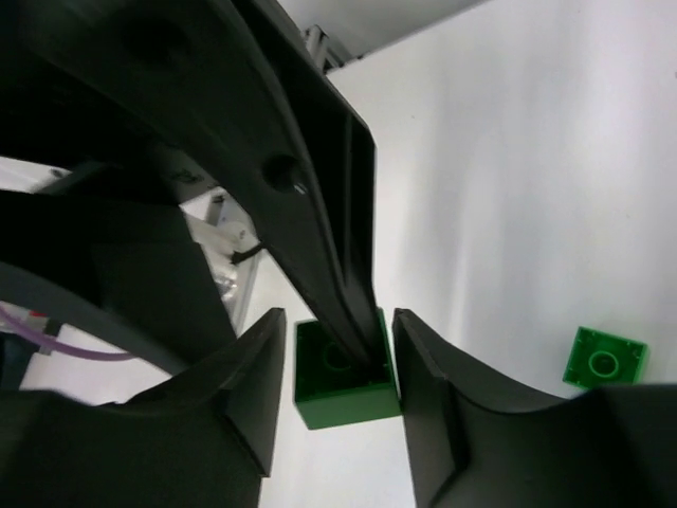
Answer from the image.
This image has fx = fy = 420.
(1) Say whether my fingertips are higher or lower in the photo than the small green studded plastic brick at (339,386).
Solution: higher
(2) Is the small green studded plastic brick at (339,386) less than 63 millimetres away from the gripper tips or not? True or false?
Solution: true
